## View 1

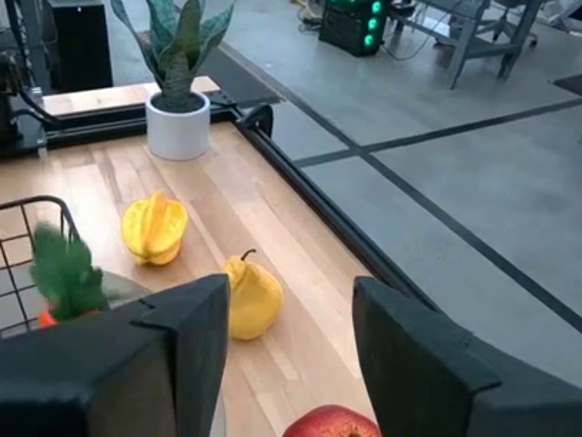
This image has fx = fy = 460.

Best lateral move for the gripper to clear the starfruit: right.
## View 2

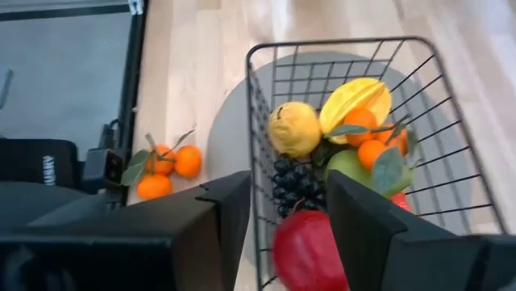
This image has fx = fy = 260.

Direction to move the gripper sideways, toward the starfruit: right.
